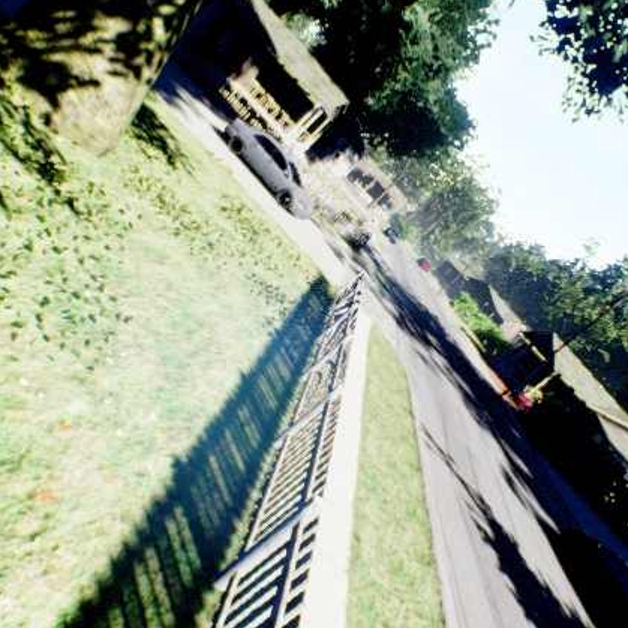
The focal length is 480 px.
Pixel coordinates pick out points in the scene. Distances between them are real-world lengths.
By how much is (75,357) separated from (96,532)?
75.7 inches

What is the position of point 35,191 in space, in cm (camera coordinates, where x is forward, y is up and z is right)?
(692, 172, -379)

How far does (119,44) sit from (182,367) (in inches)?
246

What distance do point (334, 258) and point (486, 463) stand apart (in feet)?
34.7

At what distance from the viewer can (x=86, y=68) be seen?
28.6 ft

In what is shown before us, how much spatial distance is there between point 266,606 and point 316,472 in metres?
1.50

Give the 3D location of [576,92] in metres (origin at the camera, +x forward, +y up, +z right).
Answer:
(19.53, 9.72, 11.47)

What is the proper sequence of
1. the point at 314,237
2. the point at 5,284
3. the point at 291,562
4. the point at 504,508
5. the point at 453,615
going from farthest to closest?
the point at 314,237 → the point at 504,508 → the point at 453,615 → the point at 5,284 → the point at 291,562

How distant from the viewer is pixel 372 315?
18661 mm

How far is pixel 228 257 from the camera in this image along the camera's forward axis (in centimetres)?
1106

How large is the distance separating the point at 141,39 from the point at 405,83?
3292 centimetres

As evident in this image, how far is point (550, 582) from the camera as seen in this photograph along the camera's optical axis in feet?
40.6

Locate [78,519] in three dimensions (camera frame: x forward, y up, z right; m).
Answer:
(4.12, -1.63, -1.86)

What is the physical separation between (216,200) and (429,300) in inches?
1364

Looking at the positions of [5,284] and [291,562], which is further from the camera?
[5,284]

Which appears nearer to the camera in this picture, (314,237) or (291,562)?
(291,562)

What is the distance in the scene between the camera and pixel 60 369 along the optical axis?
5.07m

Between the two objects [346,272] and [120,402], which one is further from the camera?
[346,272]

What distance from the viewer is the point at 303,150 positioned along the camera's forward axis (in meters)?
43.9

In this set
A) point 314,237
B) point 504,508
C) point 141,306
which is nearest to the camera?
point 141,306

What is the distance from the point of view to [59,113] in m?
8.73

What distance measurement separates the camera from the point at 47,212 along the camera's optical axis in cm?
684

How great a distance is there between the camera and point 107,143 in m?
9.26
